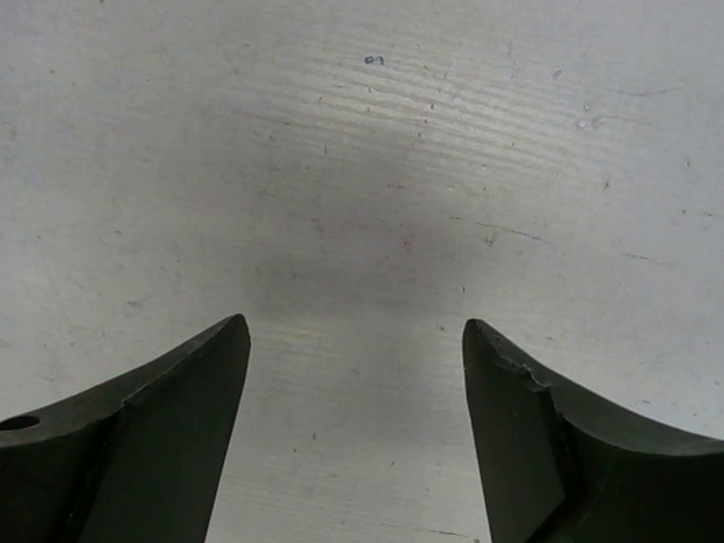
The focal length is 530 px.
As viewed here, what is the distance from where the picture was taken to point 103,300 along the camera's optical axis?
210 millimetres

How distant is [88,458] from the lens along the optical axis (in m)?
0.069

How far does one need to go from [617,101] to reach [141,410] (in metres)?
0.183

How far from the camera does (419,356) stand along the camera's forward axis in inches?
8.29

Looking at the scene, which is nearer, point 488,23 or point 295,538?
point 488,23

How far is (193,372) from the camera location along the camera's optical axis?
109mm

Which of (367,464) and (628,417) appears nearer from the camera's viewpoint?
(628,417)

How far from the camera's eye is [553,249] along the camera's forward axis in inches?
7.86

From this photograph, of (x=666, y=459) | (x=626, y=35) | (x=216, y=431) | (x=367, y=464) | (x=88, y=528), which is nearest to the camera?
(x=666, y=459)

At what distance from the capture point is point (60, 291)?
0.687 feet

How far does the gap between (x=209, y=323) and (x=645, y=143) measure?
0.584 feet

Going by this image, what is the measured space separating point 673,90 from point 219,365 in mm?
180

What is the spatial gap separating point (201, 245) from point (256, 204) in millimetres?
26

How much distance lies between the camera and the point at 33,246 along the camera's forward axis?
0.675 feet

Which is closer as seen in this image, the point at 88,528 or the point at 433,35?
the point at 88,528

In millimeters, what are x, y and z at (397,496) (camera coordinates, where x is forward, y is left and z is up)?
(224, -15, -95)

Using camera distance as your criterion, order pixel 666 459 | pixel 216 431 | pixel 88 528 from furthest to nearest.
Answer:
1. pixel 216 431
2. pixel 88 528
3. pixel 666 459

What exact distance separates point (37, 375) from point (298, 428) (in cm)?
10.8

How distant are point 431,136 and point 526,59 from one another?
0.140 feet

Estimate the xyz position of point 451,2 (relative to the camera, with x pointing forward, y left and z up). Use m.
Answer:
(0.182, -0.031, 0.093)

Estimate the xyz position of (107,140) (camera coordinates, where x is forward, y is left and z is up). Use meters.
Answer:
(0.196, 0.093, 0.048)

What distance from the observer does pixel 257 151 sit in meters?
0.195

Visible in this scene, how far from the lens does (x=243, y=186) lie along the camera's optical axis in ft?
0.651
